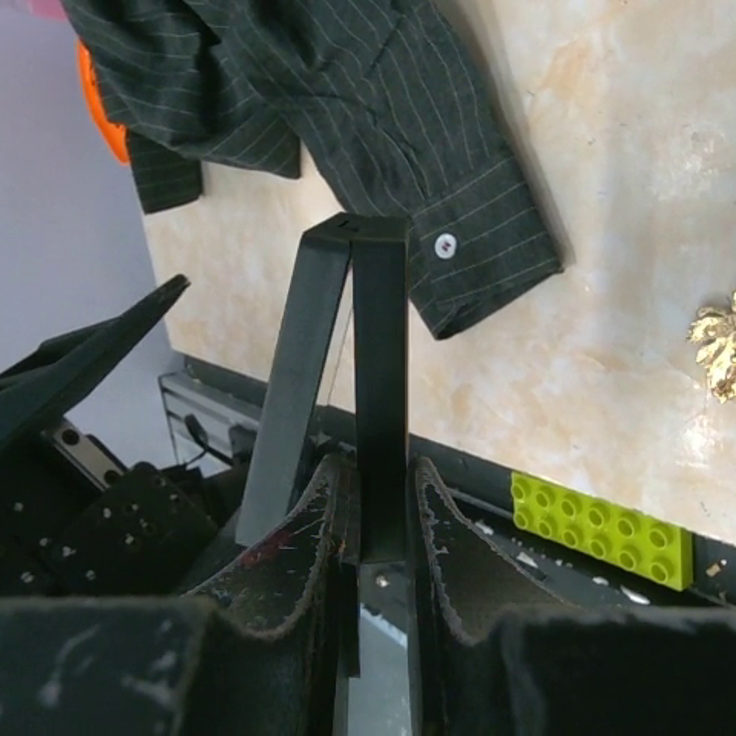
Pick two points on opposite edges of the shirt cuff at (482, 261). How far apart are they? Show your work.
Real size ≈ 5.7 cm
Edge pixels: (442, 197), (508, 302)
Size in the image = √((508 - 442)² + (302 - 197)²) = 124 px
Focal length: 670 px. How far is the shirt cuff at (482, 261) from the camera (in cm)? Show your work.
Depth = focal length · real size / size in the image = 670 · 5.7 / 124 = 30.8 cm
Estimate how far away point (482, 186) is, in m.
0.285
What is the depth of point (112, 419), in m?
0.763
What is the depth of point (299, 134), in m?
0.372
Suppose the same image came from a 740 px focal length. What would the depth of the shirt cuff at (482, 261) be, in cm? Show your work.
Depth = focal length · real size / size in the image = 740 · 5.7 / 124 = 34.0 cm
